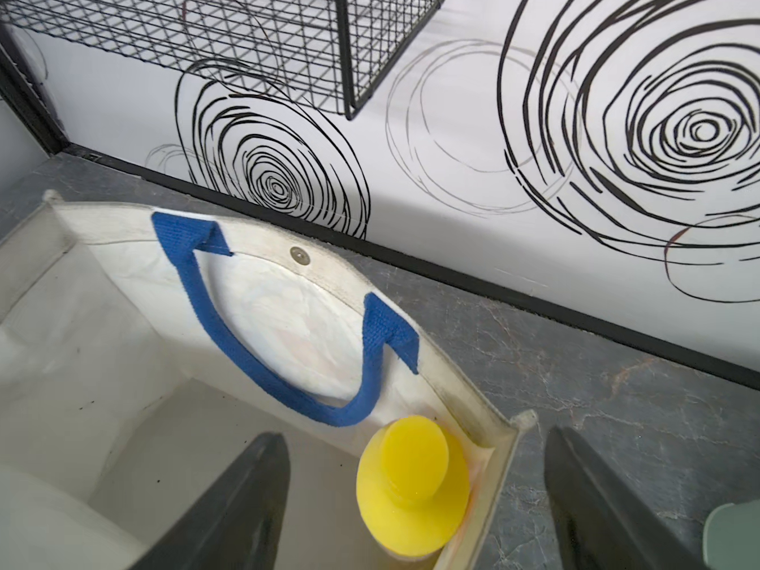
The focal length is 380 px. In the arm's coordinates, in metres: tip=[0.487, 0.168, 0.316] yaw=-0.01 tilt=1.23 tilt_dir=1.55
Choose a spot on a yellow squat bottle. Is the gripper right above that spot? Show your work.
Yellow squat bottle: pixel (413, 488)
Going straight down, the gripper lands at: (409, 507)
Error right in the image ~ 0.001 m
Error up in the image ~ 0.005 m
Image right, in the arm's axes = (cos(yaw), sin(yaw)) = (cos(-0.01), sin(-0.01)) = (1.000, -0.010)
Image up, in the arm's axes = (-sin(yaw), cos(yaw)) = (0.010, 1.000)
Move = error right * image right + error up * image up = 0.001 * (1.000, -0.010) + 0.005 * (0.010, 1.000) = (0.001, 0.005) m
Target = tip + move = (0.487, 0.168) + (0.001, 0.005) = (0.488, 0.173) m
Distance to move = sqrt(0.001**2 + 0.005**2) = 0.005 m
Lined up (within 0.02 m)? 0.005 < 0.02, so yes
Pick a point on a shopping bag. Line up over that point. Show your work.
Shopping bag: pixel (141, 335)
Going straight down, the gripper lands at: (409, 507)
Error right in the image ~ -0.221 m
Error up in the image ~ 0.130 m
Image right, in the arm's axes = (cos(yaw), sin(yaw)) = (cos(-0.01), sin(-0.01)) = (1.000, -0.010)
Image up, in the arm's axes = (-sin(yaw), cos(yaw)) = (0.010, 1.000)
Move = error right * image right + error up * image up = -0.221 * (1.000, -0.010) + 0.130 * (0.010, 1.000) = (-0.220, 0.132) m
Target = tip + move = (0.487, 0.168) + (-0.220, 0.132) = (0.267, 0.300) m
Distance to move = sqrt((-0.220)**2 + 0.132**2) = 0.257 m
Already lined up (within 0.02 m)? 0.257 >= 0.02, so no
